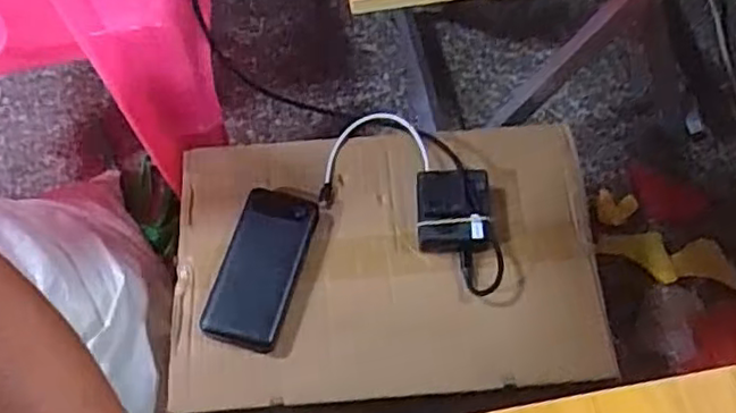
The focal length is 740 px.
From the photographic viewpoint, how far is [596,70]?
1.067m

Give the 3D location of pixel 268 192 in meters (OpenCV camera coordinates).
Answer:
(-0.103, -0.015, 0.764)

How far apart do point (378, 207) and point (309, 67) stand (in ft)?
1.627

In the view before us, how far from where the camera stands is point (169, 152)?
83.6 centimetres

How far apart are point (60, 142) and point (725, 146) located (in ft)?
3.057

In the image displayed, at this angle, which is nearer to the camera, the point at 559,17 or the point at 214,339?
the point at 214,339

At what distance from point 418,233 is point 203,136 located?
28.4 cm

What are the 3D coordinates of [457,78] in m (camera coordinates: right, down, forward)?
(0.130, -0.187, 1.076)

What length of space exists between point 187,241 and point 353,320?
187 mm

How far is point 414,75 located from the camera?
108.9cm

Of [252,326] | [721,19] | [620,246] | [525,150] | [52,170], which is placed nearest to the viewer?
[252,326]

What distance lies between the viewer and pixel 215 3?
114.6cm

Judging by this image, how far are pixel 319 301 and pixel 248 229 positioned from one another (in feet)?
0.332

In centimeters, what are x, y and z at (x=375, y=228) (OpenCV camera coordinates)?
(0.8, 2.3, 74.9)

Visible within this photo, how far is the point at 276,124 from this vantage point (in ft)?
3.383

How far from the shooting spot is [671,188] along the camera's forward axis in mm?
1034

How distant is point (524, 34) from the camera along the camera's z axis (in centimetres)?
114.0

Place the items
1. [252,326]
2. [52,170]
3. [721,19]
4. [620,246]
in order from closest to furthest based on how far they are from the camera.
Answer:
1. [252,326]
2. [620,246]
3. [52,170]
4. [721,19]

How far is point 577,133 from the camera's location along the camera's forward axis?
1.041 metres

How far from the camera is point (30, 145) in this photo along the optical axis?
3.372ft

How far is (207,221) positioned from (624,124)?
61.3 centimetres

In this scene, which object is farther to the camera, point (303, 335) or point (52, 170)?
point (52, 170)

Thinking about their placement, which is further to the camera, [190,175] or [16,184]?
[16,184]
